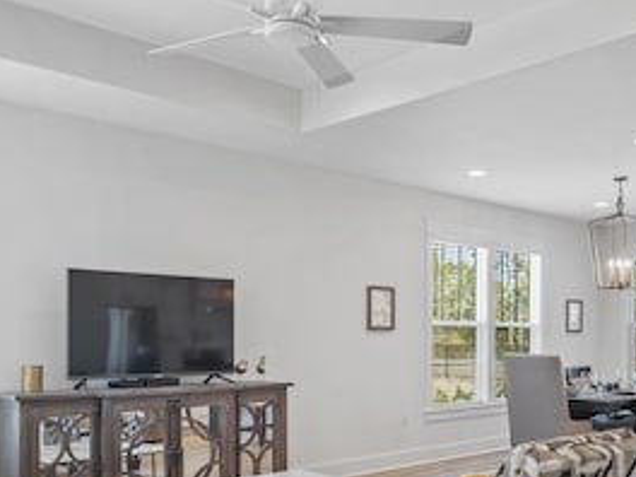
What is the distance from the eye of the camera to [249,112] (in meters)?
5.11

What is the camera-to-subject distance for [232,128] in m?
5.32

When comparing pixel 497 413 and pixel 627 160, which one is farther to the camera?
pixel 497 413

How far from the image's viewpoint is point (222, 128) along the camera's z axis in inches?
210

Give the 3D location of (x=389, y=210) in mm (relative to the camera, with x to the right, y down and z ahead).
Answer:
(650, -231, 7052)

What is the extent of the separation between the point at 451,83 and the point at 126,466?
2.87m

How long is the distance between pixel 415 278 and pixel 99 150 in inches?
122

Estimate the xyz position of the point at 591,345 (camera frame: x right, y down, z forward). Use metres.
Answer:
(3.30, 1.29, 9.11)

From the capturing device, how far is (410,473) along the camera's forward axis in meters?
6.51

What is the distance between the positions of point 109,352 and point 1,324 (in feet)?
2.05

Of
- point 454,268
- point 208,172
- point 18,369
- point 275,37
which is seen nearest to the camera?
point 275,37

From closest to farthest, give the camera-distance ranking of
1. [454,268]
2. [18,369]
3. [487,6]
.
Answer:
[487,6] < [18,369] < [454,268]

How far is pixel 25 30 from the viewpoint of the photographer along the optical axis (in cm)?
425

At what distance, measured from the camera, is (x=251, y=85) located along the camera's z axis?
514 centimetres

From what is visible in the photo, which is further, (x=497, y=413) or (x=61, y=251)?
(x=497, y=413)

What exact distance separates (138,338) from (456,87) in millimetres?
2524

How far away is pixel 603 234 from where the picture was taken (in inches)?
355

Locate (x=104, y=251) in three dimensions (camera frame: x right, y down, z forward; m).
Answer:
(-1.35, 0.11, 5.25)

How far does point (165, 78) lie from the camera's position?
15.6ft

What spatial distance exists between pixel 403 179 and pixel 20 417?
3.77 metres

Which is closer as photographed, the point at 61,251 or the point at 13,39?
the point at 13,39

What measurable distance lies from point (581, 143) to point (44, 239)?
142 inches

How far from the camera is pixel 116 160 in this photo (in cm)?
536
